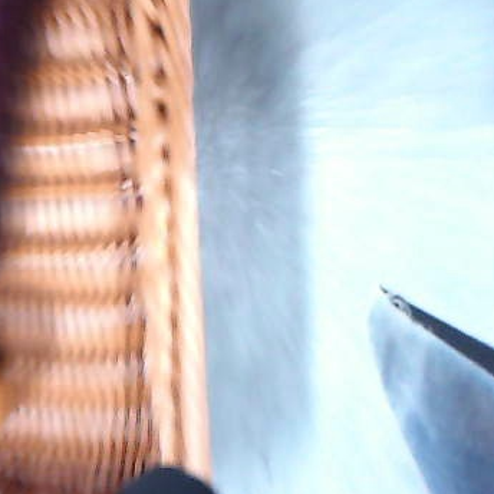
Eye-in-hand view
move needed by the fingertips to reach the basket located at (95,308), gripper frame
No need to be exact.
2 centimetres left, then 6 centimetres down, then 9 centimetres forward

